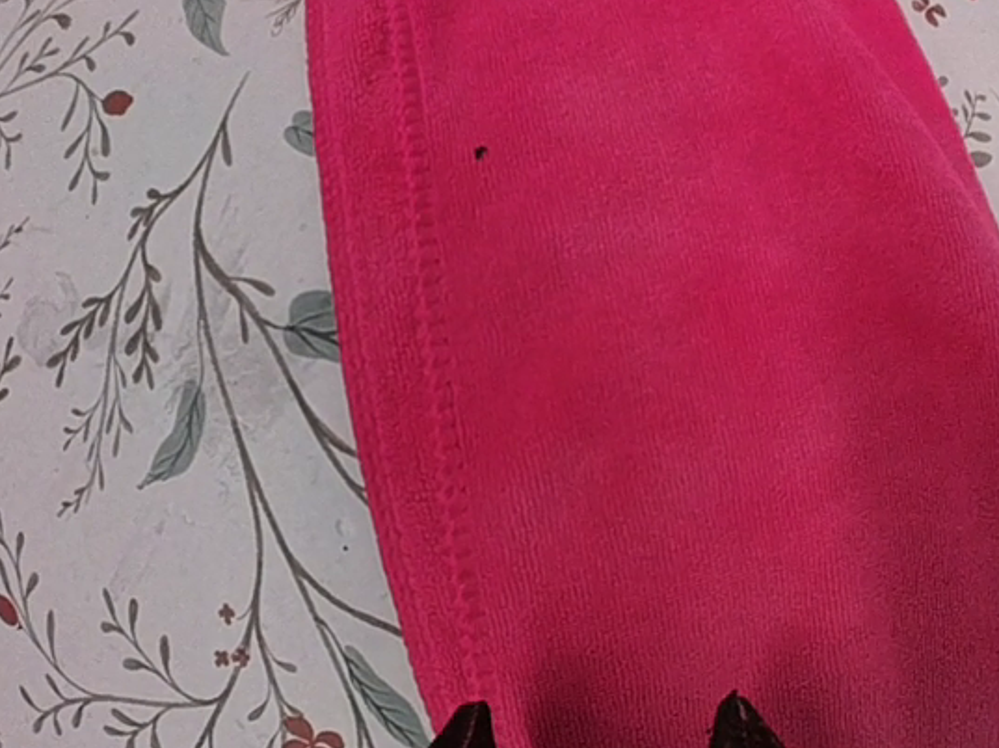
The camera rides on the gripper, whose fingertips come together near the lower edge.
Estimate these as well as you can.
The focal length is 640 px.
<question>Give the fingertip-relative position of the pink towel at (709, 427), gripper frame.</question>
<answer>0.02 meters to the right, 0.03 meters up, 0.04 meters forward</answer>
